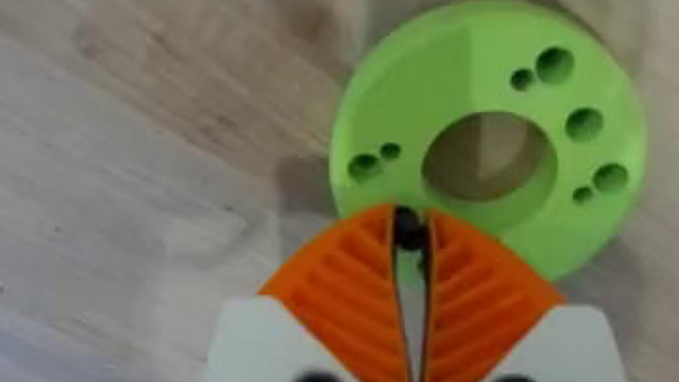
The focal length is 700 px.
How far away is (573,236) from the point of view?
0.205 meters

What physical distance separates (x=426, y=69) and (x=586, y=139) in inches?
1.91

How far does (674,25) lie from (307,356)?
0.137 metres

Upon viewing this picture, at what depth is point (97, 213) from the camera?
0.228 metres

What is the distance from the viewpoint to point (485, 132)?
0.207m

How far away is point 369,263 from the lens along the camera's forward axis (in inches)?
7.01

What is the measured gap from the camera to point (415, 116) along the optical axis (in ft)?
0.609

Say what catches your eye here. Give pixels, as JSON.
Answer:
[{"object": "small dark screw", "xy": [404, 230]}]

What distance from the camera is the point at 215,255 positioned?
233 mm

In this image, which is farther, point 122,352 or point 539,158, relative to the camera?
point 122,352

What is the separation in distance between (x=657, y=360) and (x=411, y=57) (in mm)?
153

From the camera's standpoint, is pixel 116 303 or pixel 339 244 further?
pixel 116 303

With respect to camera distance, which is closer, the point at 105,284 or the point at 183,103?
the point at 183,103

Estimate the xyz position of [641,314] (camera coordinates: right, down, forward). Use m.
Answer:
(0.107, 0.044, 0.237)

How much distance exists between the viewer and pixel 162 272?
237 millimetres

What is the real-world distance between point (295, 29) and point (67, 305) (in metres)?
0.126

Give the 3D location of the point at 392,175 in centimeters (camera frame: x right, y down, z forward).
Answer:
(1.5, -0.4, 19.7)

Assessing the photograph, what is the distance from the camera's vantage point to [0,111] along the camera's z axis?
0.213 metres
